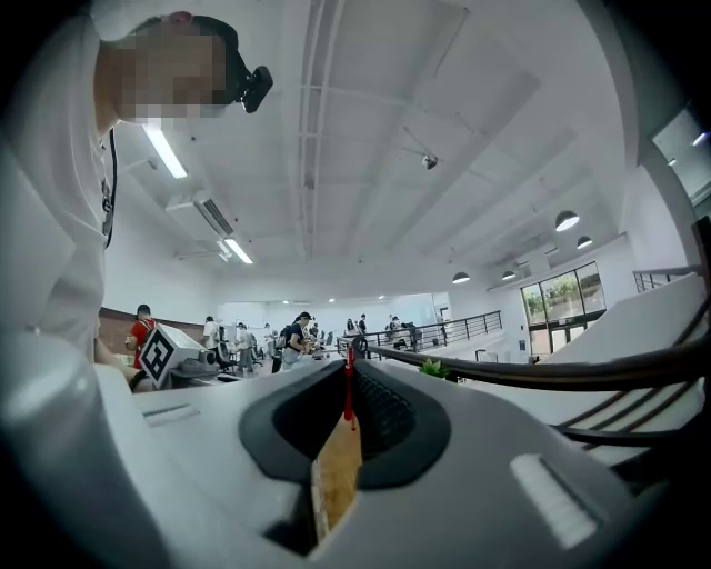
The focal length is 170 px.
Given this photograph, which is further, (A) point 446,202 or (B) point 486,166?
(A) point 446,202

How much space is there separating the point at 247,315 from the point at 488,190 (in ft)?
25.70

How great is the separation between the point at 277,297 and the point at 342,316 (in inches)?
89.07

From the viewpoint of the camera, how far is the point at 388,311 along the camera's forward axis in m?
5.85

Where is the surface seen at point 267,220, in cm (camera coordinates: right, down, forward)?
(-190.1, -131.9, 343.4)

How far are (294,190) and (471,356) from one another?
8.05 meters

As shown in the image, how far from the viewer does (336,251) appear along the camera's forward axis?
546.6 centimetres

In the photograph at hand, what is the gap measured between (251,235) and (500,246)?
8.29 metres

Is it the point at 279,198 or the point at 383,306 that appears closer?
the point at 279,198

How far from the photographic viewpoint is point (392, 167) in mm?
2573

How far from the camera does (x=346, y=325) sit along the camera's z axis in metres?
5.62

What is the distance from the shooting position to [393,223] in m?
4.31

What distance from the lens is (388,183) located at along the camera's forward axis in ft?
9.61

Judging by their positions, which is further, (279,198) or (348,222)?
(348,222)

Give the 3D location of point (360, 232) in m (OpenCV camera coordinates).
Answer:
(0.246, -1.290, 4.558)

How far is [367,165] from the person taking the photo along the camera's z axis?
2566mm

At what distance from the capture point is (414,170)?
2703mm

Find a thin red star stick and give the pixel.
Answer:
[347, 392]
